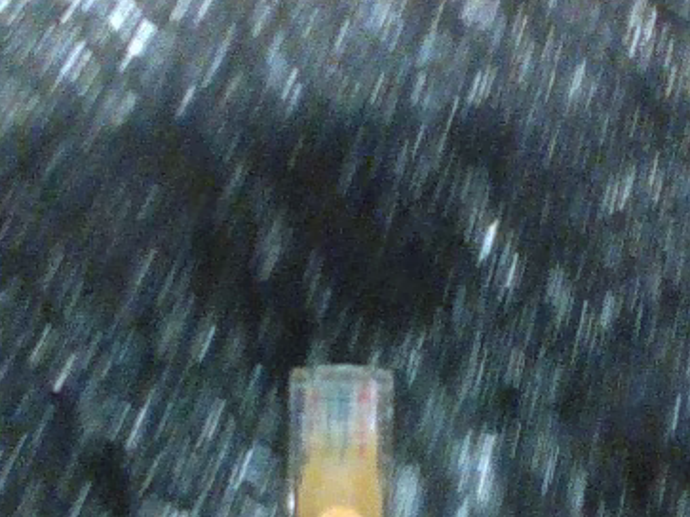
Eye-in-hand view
Prompt: What distance separates the point at column 422, row 470 from the camera? No need to be exact. Don't use digits.
Response: seventeen centimetres

Prompt: Find the depth of the point at column 73, row 156. No need to be exact. Don't use digits.
Response: fifteen centimetres

Prompt: What is the depth value of the point at column 95, row 14? No need to be exact. Don't use digits.
Response: fifteen centimetres

Prompt: Checking: how far is the point at column 261, row 402 from my camera right now? No need to be exact. Don't use digits.
Response: seventeen centimetres

Prompt: What's the depth of the point at column 88, row 390 in this frame? No need to be exact. Don't use digits.
Response: sixteen centimetres

Prompt: Compute the depth of the point at column 411, row 99 in camera coordinates. No need to be exact. Don't use digits.
Response: sixteen centimetres

